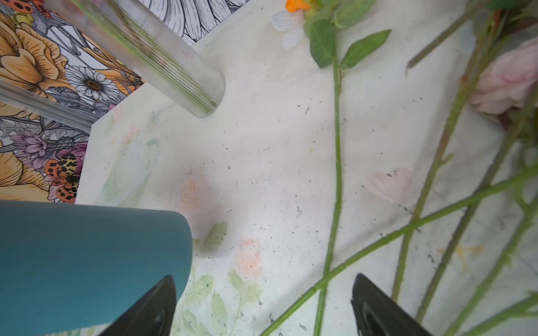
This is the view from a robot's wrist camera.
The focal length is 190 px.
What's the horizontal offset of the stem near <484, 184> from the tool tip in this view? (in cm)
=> Roughly 17.0 cm right for the stem near <484, 184>.
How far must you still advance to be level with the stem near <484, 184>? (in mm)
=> The stem near <484, 184> is 66 mm ahead.
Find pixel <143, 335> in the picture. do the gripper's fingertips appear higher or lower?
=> The gripper's fingertips are higher in the picture.
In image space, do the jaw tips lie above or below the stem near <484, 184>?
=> In the image, the jaw tips are below the stem near <484, 184>.
